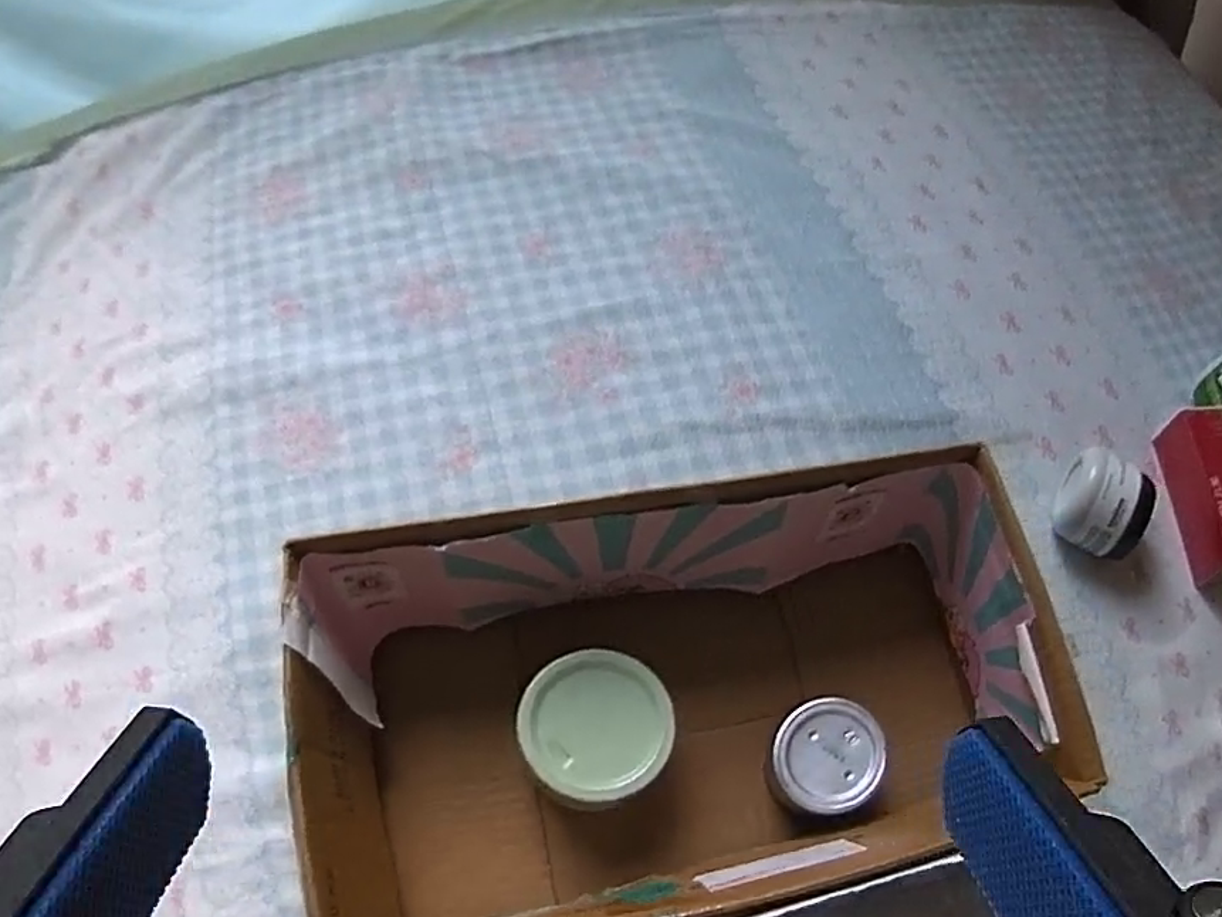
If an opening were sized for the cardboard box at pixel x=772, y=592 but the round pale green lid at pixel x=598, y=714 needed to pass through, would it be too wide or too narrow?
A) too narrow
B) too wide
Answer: B)
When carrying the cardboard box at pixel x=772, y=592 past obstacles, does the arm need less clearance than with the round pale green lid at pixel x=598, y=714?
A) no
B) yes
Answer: A)
